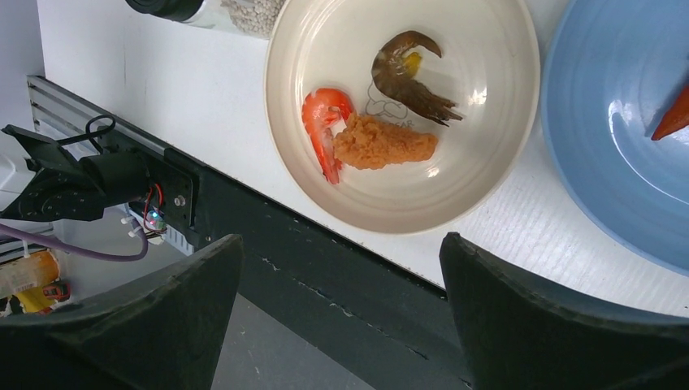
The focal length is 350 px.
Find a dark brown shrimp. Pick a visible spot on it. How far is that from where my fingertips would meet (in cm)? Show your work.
Where the fingertips would meet: at (341, 240), depth ≈ 14.9 cm
Dark brown shrimp: at (396, 67), depth ≈ 24.2 cm
Ahead = object depth − fingertip depth = 24.2 − 14.9 = 9.3 cm
Right of the fingertips ≈ 3.7 cm
Down from the fingertips ≈ -10.8 cm
Distance = √(ahead² + right² + down²) = √(9.3² + 3.7² + (-10.8)²) = 14.7 cm
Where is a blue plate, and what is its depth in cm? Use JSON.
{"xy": [616, 77], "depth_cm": 18.6}
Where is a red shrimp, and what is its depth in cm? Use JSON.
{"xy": [326, 107], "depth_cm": 27.6}
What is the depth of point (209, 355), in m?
0.112
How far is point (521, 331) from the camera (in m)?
0.083
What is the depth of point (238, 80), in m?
0.332
